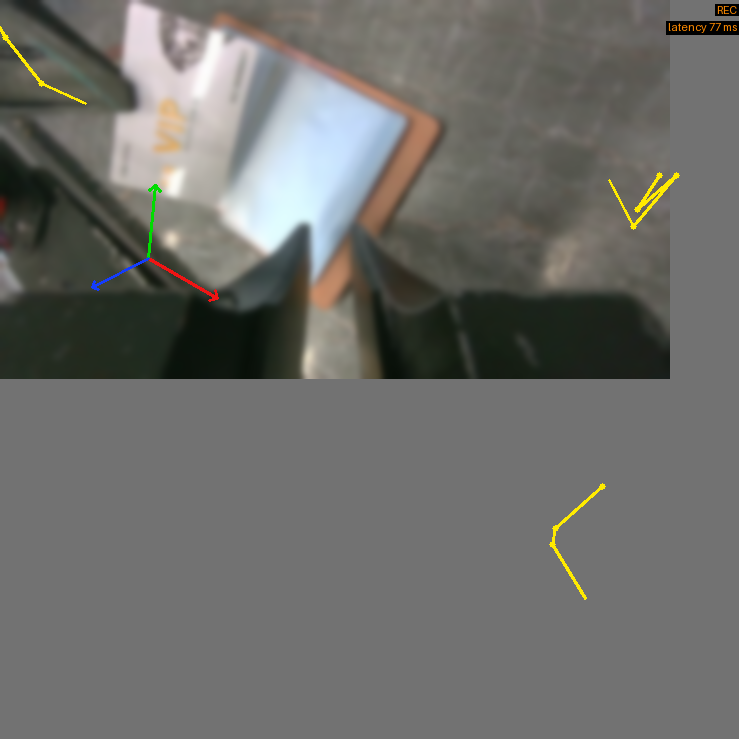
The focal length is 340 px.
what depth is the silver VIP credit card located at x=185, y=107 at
It's 6.2 inches away.
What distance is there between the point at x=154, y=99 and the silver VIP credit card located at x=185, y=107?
roughly 0.5 inches
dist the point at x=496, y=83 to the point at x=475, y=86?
About 0.3 inches apart.
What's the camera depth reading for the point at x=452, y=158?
Depth: 5.7 inches.
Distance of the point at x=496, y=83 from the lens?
Roughly 5.4 inches from the viewpoint.
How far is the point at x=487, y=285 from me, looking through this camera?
Looks like 5.5 inches.
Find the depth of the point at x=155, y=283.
Estimated at 9.7 inches.
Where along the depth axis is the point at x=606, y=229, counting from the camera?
About 4.7 inches.
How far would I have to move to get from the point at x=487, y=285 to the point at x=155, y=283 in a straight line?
Best guess: 8.7 inches.
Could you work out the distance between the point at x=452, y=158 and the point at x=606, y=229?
Approximately 2.4 inches.
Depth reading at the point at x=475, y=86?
Roughly 5.6 inches.
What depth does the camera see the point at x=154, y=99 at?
Approximately 6.1 inches.
